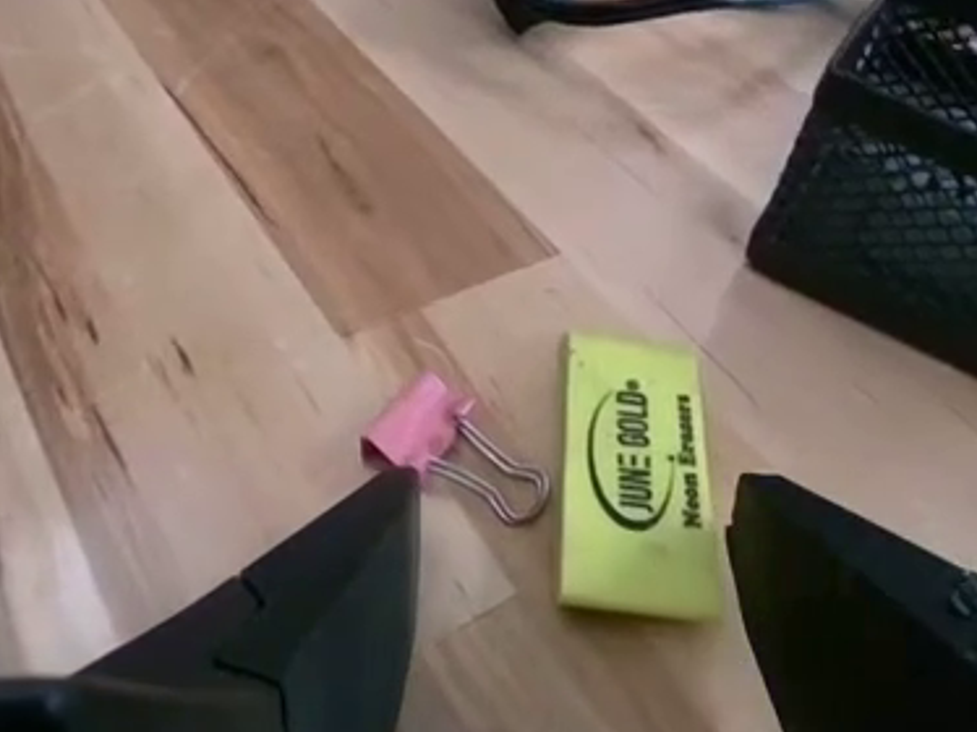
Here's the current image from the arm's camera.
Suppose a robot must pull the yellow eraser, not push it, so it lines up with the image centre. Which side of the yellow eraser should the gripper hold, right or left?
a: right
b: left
b
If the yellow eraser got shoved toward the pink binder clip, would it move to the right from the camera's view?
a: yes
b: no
b
